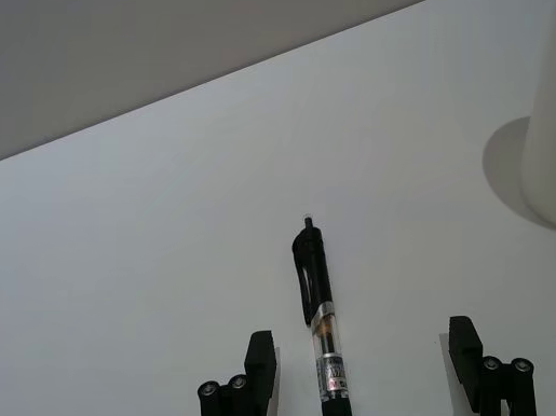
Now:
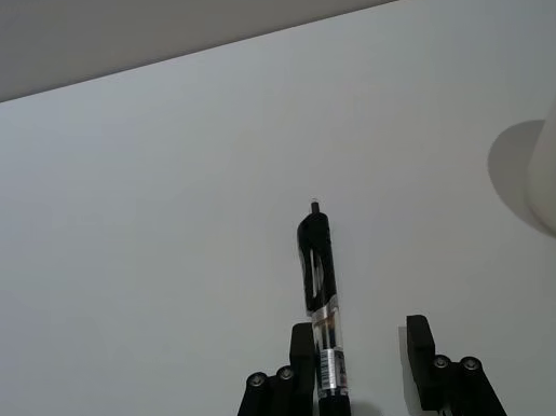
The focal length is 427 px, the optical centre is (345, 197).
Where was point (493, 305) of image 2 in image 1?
[497, 299]
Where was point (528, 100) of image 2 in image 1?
[522, 97]
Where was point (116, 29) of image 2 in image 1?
[126, 71]
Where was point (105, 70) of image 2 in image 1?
[120, 110]
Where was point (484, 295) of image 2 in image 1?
[487, 291]
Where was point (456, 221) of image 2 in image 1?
[456, 222]
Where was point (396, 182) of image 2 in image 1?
[397, 189]
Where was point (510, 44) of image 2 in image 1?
[501, 44]
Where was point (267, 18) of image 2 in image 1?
[265, 45]
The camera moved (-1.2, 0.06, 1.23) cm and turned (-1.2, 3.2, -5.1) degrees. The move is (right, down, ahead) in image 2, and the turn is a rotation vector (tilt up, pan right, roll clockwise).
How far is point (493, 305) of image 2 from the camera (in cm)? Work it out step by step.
In image 1: (497, 299)
Lens distortion: small
Corrected for the turn = (497, 299) rotated by (1.2, -3.2, 5.1) degrees = (461, 300)
Parallax in x = 461 - 493 = -32 px
Pixels from centre = 461 - 345 = 116 px
Depth = (focal length · move right - pixels from centre · move ahead) / parallax = (427 · (-1.2) - 116 · 1.23) / (-32) = (-512.4 - 142.68) / (-32) = -655.08 / (-32) = 20.5 cm
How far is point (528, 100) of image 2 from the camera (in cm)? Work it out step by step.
In image 1: (522, 97)
Lens distortion: small
Corrected for the turn = (522, 97) rotated by (1.2, -3.2, 5.1) degrees = (504, 105)
Parallax in x = 504 - 528 = -24 px
Pixels from centre = 504 - 345 = 159 px
Depth = (focal length · move right - pixels from centre · move ahead) / parallax = (427 · (-1.2) - 159 · 1.23) / (-24) = (-512.4 - 195.57) / (-24) = -707.97 / (-24) = 29.5 cm
